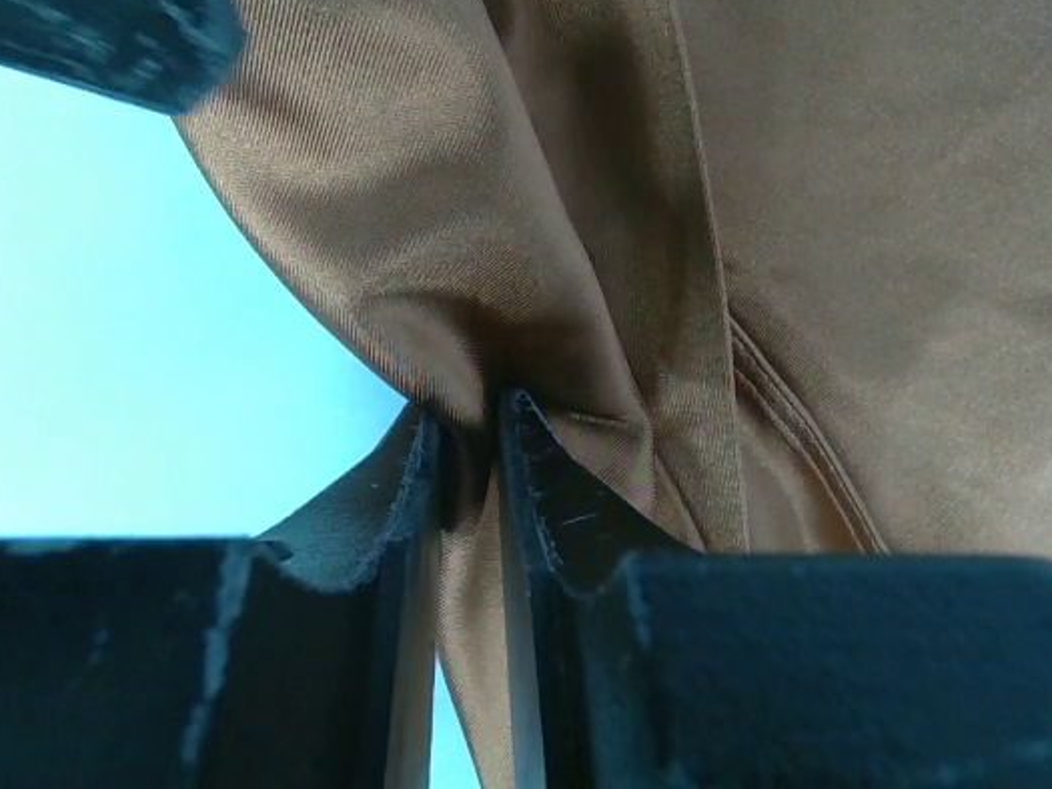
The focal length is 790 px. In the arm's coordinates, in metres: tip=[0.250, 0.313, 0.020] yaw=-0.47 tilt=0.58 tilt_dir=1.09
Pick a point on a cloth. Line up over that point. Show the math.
Cloth: pixel (528, 33)
Going straight down, the gripper lands at: (459, 394)
Offset right in the picture ≈ 0.013 m
Offset up in the picture ≈ 0.065 m
Picture right, in the arm's axes = (cos(yaw), sin(yaw)) = (cos(-0.47), sin(-0.47)) = (0.892, -0.453)
Picture up, in the arm's axes = (-sin(yaw), cos(yaw)) = (0.453, 0.892)
Move = offset right × picture right + offset up × picture up = 0.013 × (0.892, -0.453) + 0.065 × (0.453, 0.892) = (0.041, 0.052) m
Target = tip + move = (0.250, 0.313) + (0.041, 0.052) = (0.291, 0.365) m
Distance to move = √(0.041² + 0.052²) = 0.066 m
Lined up already (within 0.02 m)? 0.066 ≥ 0.02, so no
